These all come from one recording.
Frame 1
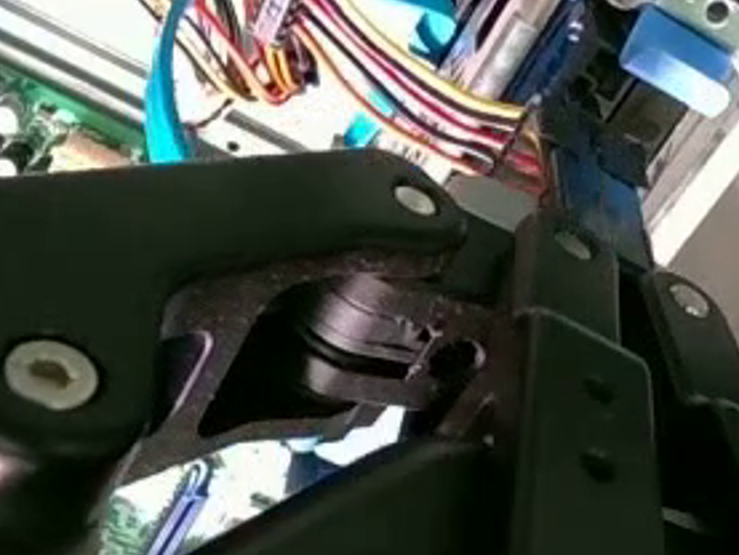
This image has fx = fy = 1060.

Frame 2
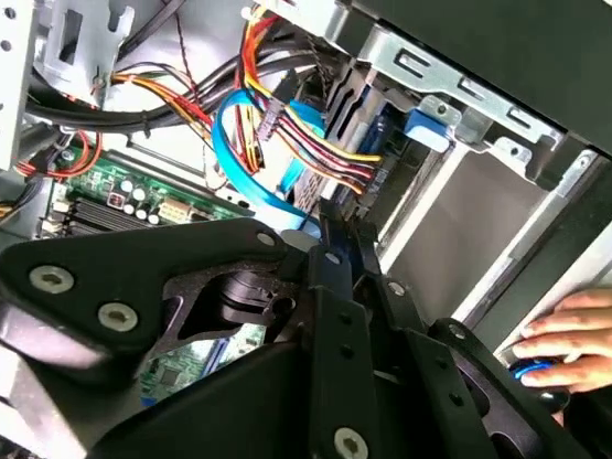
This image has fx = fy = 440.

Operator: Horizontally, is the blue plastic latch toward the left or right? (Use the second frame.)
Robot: right
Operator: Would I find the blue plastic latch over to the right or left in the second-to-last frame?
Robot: right
